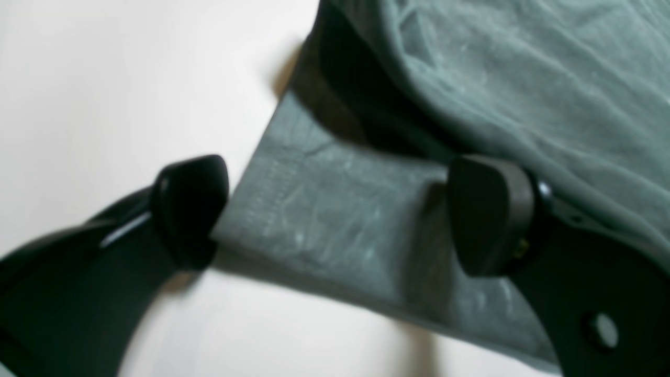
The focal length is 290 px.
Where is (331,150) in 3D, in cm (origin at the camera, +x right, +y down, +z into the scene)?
(-0.4, -1.8, 12.3)

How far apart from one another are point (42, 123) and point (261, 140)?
0.09 meters

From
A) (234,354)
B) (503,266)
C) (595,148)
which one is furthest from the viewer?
(595,148)

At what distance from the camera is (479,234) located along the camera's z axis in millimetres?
77

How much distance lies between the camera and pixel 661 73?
0.592 ft

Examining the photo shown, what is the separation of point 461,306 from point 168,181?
0.12 meters

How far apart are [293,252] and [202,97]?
80mm

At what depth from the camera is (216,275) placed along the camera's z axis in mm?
110

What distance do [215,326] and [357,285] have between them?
5.6 centimetres

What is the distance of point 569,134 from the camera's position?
15.1 cm

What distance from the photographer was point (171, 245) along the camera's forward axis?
71mm

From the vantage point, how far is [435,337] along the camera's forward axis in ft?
0.39

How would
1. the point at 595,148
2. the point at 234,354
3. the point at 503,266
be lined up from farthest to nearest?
1. the point at 595,148
2. the point at 234,354
3. the point at 503,266

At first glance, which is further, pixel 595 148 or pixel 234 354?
pixel 595 148

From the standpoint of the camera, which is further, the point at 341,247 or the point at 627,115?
the point at 627,115

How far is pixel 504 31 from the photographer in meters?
0.15

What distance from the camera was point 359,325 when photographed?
11.6cm

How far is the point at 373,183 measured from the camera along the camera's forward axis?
124 mm

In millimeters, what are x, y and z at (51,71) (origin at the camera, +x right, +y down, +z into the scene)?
(-122, -51, 118)

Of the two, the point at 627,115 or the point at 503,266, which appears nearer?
the point at 503,266

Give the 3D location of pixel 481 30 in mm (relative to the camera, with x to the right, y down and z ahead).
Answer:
(74, -85, 148)

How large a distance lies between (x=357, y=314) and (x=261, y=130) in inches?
3.48

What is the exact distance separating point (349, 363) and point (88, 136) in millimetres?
140
